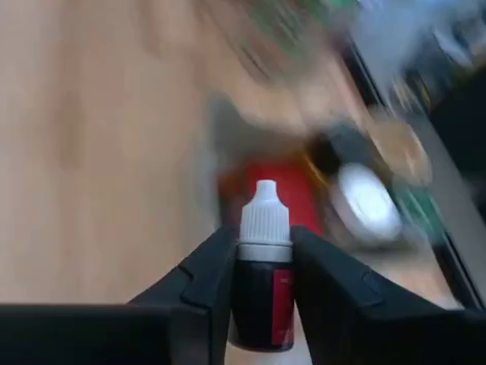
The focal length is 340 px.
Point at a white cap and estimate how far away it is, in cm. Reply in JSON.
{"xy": [265, 216], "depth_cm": 9.8}
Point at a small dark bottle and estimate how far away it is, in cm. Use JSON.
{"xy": [263, 277], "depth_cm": 9.1}
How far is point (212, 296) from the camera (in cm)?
6.3
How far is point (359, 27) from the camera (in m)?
0.383
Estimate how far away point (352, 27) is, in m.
0.376
